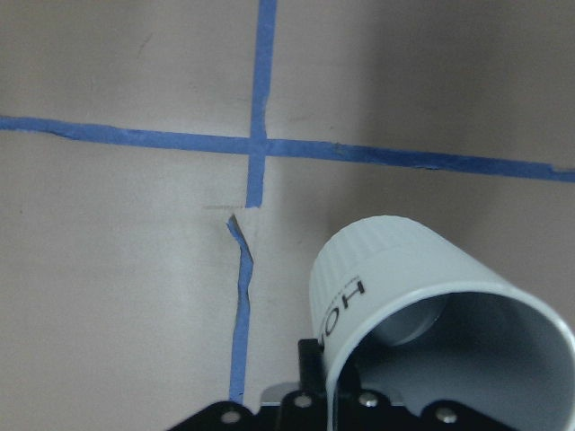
The depth of the point at (340, 161) is 24.9 cm.
The point at (447, 322) appears at a camera distance of 21.4 cm.
The nearer to the camera, of the point at (506, 386) and the point at (119, 267), is the point at (506, 386).
The segment joining the point at (340, 161) and the point at (340, 303) has a length of 11.7 cm.
Of the point at (252, 112) and the point at (340, 303), the more distant from the viewpoint is the point at (252, 112).
The 3D distance between the point at (495, 194) and the point at (252, 112) comes to 15.3 cm.
The image puts the point at (495, 194) at a depth of 25.1 cm.
